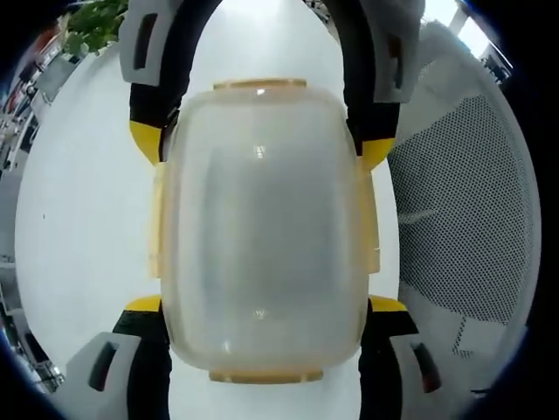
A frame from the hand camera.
(1) Tell me the distance between the spot at pixel [142, 118] and the spot at pixel [395, 205]. In cm, please. Tell me briefly.
Solution: About 22.0 cm, straight-line.
(2) Out of the spot at pixel [171, 99] and the spot at pixel [383, 291], which one is the farther away? Tell me briefly.
Solution: I'd go with the spot at pixel [383, 291].
(3) Could you estimate how far the spot at pixel [142, 118] is from the camera? In cm, please. Tell me briefly.
Solution: The spot at pixel [142, 118] sits about 6.8 cm away.
(4) Is the spot at pixel [175, 97] less than 2.7 cm away from where the picture was taken? Yes or no?
Solution: No.
(5) How far off is the spot at pixel [395, 205] from whoever took this picture? In cm, please. Tell me briefly.
Solution: The depth is 16.4 cm.
